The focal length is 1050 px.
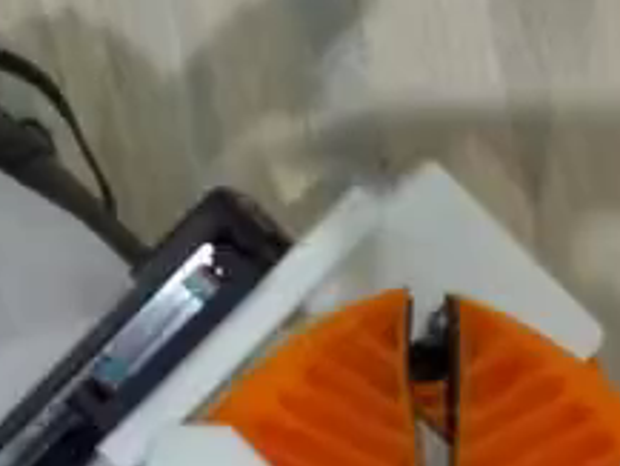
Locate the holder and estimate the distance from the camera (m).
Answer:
(467, 238), 0.214 m

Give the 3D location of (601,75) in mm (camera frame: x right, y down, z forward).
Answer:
(105, -57, 373)

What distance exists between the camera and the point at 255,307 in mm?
200

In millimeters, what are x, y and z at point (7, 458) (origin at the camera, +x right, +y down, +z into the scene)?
(-56, 43, 201)

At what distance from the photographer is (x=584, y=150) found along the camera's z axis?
37.6 cm

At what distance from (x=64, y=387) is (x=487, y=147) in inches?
8.76

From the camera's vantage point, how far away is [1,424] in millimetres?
195

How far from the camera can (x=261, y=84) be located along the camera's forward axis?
39.0 cm

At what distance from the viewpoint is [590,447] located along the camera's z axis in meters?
0.136

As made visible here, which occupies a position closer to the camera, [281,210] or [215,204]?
[215,204]

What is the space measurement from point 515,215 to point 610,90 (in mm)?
57

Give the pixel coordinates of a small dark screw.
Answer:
(430, 330)

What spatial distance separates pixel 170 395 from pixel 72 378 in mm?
18

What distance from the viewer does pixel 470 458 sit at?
138 millimetres

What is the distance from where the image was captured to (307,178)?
0.390m

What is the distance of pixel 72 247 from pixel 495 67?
227 millimetres

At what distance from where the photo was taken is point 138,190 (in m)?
0.399
